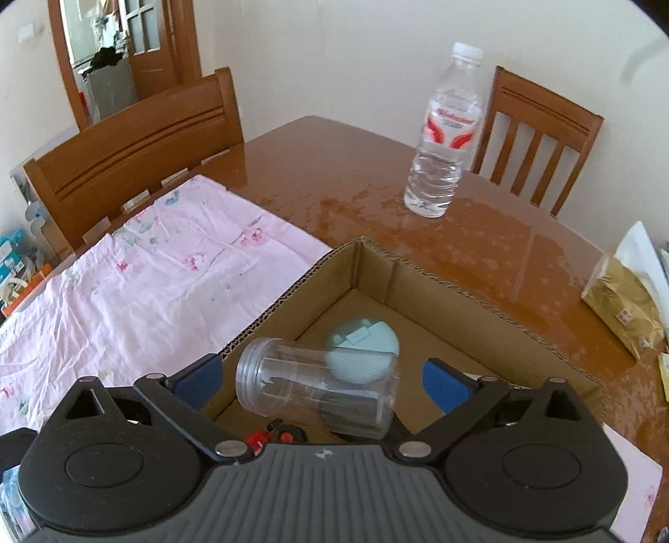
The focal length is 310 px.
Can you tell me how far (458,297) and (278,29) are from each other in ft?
4.87

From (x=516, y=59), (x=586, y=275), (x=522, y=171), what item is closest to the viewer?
(x=586, y=275)

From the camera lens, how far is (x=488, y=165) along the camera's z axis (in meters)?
0.92

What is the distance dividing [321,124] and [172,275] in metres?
0.42

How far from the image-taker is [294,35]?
1037 mm

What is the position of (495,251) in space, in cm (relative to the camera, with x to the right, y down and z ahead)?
(21.4, -4.4, 34.4)

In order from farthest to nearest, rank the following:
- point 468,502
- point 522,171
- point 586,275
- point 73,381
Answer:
point 522,171 > point 586,275 > point 73,381 > point 468,502

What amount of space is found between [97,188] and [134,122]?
0.12m

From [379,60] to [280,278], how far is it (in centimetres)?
109.5

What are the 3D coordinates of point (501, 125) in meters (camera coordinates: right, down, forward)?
(0.587, -0.534, 0.798)

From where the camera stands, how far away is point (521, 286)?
0.31 m

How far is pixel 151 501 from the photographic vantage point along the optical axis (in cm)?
3.7

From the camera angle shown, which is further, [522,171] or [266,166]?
[522,171]

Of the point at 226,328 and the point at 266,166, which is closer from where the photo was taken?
the point at 226,328

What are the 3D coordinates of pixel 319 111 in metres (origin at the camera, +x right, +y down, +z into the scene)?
(-0.019, -0.814, 1.281)

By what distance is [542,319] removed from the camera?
0.28 m

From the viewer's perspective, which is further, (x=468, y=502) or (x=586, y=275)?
(x=586, y=275)

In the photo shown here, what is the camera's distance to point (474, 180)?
0.44 m

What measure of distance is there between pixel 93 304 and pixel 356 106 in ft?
4.06

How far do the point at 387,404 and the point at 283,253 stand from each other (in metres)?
0.23

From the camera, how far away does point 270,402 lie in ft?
0.38

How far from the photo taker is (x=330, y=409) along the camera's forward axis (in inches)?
4.55

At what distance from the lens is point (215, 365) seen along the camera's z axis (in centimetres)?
11.9
